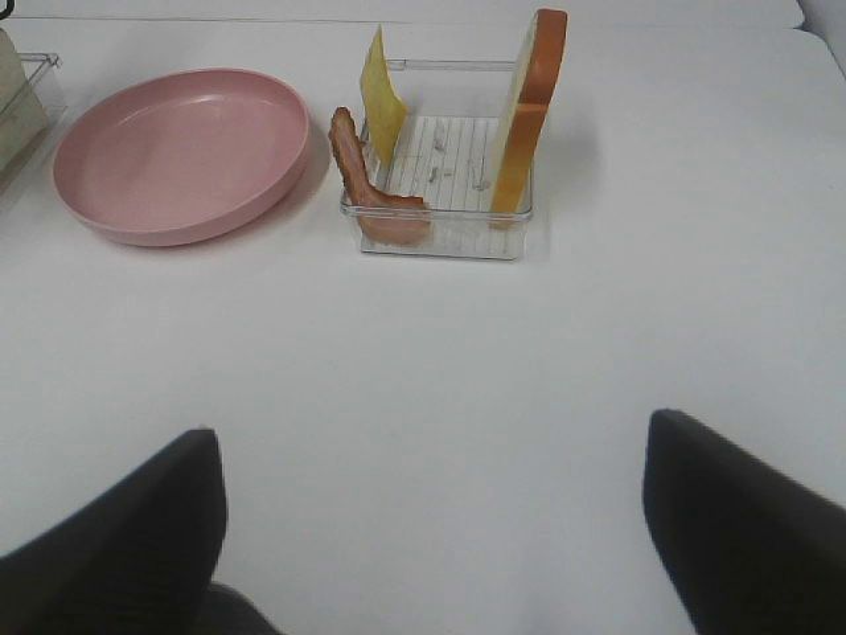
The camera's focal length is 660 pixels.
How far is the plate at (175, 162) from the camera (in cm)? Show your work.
True span ≈ 20.0 cm
Edges: (62, 198), (308, 116)
Span in pixels = √((308 − 62)² + (198 − 116)²) = 259 px
Depth = focal length × true span ÷ span in pixels = 660 × 20.0 ÷ 259 = 51.0 cm
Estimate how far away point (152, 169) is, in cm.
55.2
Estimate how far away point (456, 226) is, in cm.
45.6
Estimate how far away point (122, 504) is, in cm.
9.0
